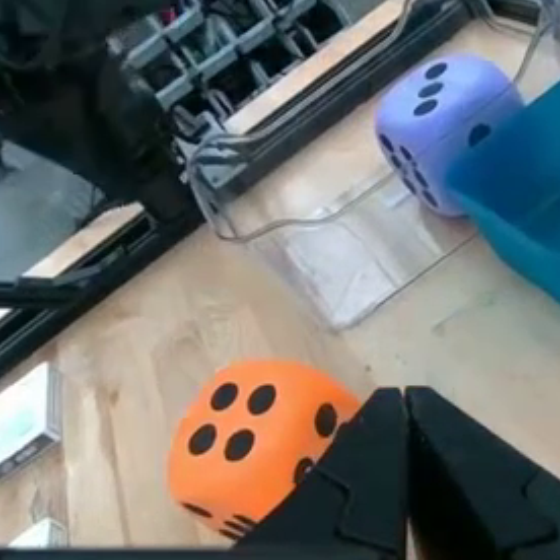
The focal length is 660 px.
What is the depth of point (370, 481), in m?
0.07
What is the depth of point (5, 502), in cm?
51.0
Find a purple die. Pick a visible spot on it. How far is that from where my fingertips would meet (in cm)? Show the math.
Where the fingertips would meet: pixel (398, 411), depth ≈ 10.9 cm
Purple die: pixel (451, 100), depth ≈ 41.1 cm
Forward = object depth - fingertip depth = 41.1 - 10.9 = 30.2 cm
Right of the fingertips ≈ 6.3 cm
Down from the fingertips ≈ -14.4 cm
Distance = √(forward² + right² + down²) = √(30.2² + 6.3² + (-14.4)²) = 34.0 cm
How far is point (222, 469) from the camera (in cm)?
30.4
